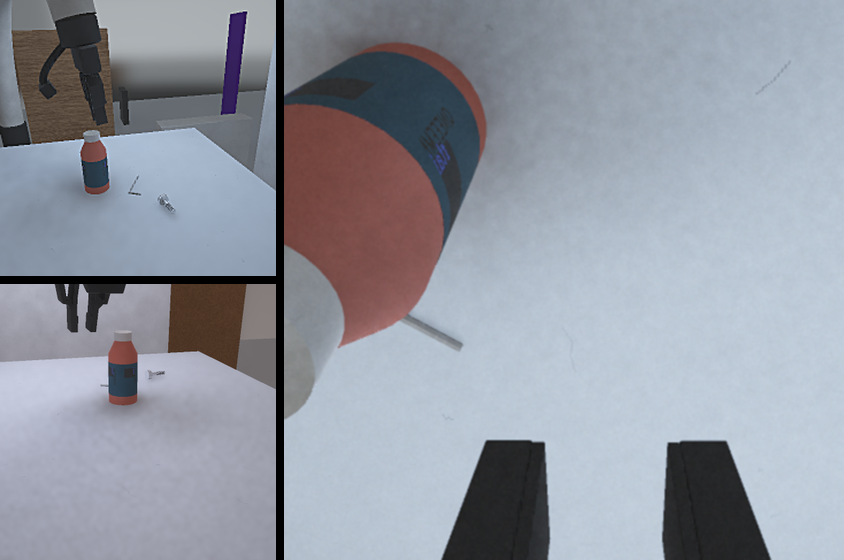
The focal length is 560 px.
- quick check: the spot at pixel (813, 220) or the bottle at (339, 216) closer to cam?
- The bottle at (339, 216).
- quick check: the spot at pixel (345, 450) or the spot at pixel (466, 313) closer to cam?
- The spot at pixel (466, 313).
- quick check: the spot at pixel (594, 376) or the spot at pixel (317, 96) closer to cam?
- The spot at pixel (317, 96).
- quick check: the spot at pixel (515, 160) or the spot at pixel (569, 485) closer to cam?
- The spot at pixel (515, 160).
- Measure the spot at pixel (466, 313) to the spot at pixel (317, 96), straight line. (in inches) Round it. Don't use digits.
- Five inches.
